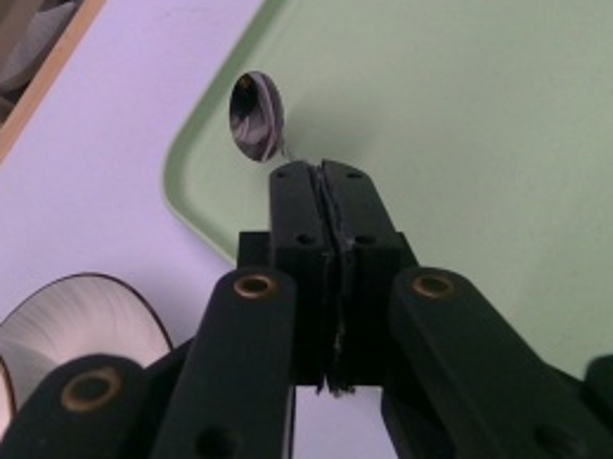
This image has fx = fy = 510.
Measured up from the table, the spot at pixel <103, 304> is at 0.021 m.
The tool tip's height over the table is 0.085 m.
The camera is 0.175 m above the table.
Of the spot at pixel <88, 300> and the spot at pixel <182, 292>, the spot at pixel <182, 292> is lower.
